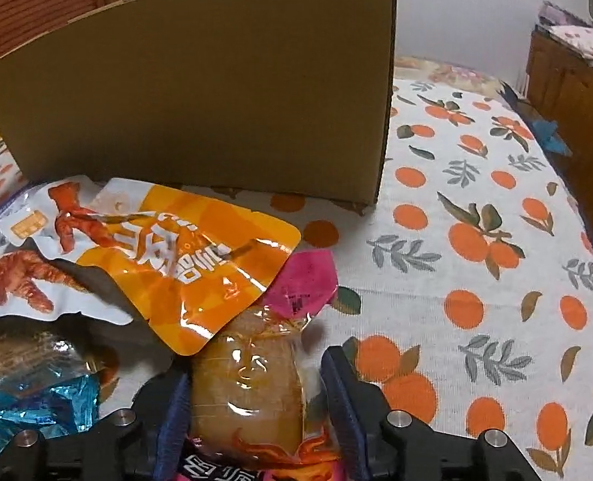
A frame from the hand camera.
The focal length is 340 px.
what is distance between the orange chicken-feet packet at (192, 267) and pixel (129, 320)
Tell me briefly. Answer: Straight-line distance, the orange chicken-feet packet at (192, 267) to pixel (129, 320): 3cm.
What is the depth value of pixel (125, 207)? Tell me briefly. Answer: The camera sees pixel (125, 207) at a depth of 15cm.
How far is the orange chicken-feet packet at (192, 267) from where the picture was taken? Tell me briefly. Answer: The depth of the orange chicken-feet packet at (192, 267) is 12cm.
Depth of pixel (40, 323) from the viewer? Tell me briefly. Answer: The camera is separated from pixel (40, 323) by 11cm.
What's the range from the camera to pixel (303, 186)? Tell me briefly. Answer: Along the camera's viewing axis, pixel (303, 186) is 19cm out.
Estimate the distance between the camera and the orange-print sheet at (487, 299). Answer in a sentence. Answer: The photo places the orange-print sheet at (487, 299) at a depth of 14cm.
